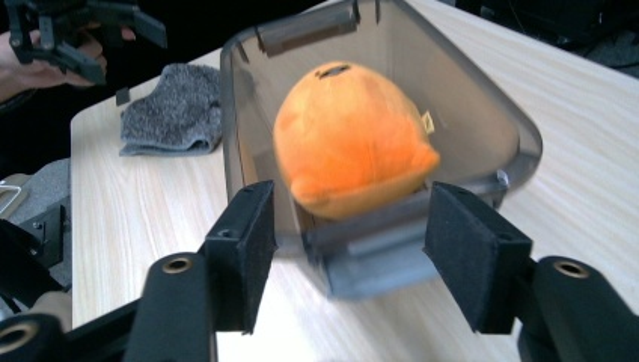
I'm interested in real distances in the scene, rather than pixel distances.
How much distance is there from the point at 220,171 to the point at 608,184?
37.4 cm

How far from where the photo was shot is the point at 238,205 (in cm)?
8.6

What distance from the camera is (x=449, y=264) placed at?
0.089 meters

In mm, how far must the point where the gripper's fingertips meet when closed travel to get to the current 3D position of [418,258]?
68

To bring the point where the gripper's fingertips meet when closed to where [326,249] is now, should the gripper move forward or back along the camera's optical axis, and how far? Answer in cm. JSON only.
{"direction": "forward", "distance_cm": 3.9}

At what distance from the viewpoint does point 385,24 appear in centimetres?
30.4

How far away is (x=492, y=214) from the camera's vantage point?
8.0 cm

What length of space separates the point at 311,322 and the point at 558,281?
21.8cm

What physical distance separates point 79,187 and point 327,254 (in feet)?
1.301

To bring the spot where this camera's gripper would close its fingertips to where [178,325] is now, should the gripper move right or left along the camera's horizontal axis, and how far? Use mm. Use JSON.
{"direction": "left", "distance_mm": 31}

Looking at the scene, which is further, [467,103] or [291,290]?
[291,290]

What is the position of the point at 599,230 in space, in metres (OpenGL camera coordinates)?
(0.219, -0.039, -0.255)

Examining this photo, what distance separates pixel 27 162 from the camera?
4.065ft

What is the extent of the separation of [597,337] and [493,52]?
45.7 cm

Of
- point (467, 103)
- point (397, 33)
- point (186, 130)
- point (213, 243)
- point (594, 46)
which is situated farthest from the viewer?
point (594, 46)

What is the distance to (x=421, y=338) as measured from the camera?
0.231 metres

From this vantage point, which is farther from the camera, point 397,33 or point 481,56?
point 481,56

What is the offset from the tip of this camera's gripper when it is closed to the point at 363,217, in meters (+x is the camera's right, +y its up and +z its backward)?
(0.012, -0.011, -0.041)

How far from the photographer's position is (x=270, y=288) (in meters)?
0.276

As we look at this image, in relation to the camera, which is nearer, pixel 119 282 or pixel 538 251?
pixel 538 251

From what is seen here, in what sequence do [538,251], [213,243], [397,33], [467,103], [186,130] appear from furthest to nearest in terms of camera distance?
1. [186,130]
2. [397,33]
3. [538,251]
4. [467,103]
5. [213,243]

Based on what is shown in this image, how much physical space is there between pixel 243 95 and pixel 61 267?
1.322 m

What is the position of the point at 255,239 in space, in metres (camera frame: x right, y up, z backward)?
(-0.015, -0.014, -0.079)

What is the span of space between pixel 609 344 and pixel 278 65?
317 millimetres

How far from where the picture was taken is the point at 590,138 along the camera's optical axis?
310 millimetres

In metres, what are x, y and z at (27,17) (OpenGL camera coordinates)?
(-0.283, 0.159, -0.318)

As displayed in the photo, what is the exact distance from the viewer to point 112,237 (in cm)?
34.6
